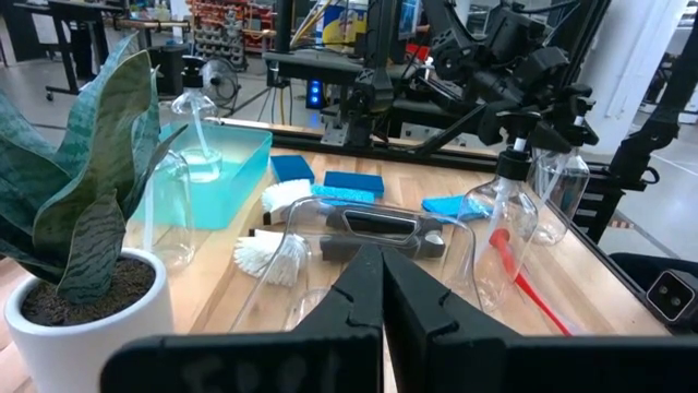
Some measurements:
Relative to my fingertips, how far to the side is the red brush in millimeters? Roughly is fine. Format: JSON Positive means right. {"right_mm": 138}
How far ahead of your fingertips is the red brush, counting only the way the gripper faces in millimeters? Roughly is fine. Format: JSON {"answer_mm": 226}
